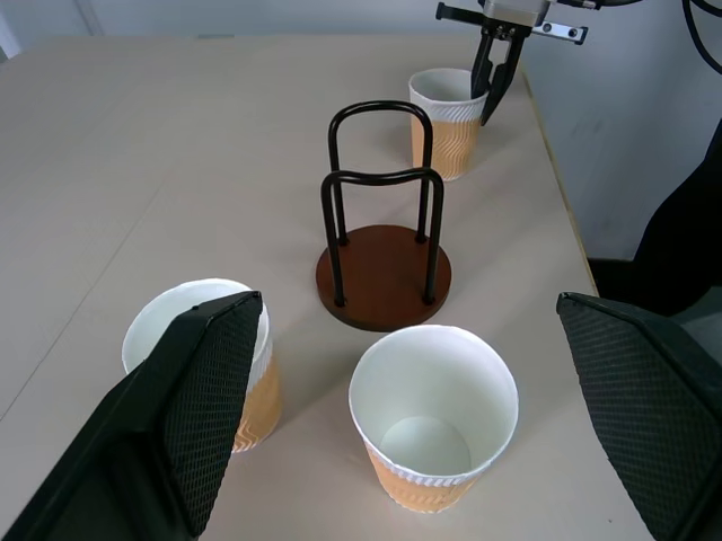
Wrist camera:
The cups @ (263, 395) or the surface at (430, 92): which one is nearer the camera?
cups @ (263, 395)

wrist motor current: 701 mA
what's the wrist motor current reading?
701 mA

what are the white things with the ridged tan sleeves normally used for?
Holding hot drinks

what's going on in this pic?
A gripper's black fingers are near two paper cups and a round-based holder on a pale table, while another robot gripper is at a third cup at the far end.

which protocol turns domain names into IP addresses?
DNS

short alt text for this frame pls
Paper cups and a holder on a table

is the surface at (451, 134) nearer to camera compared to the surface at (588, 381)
no

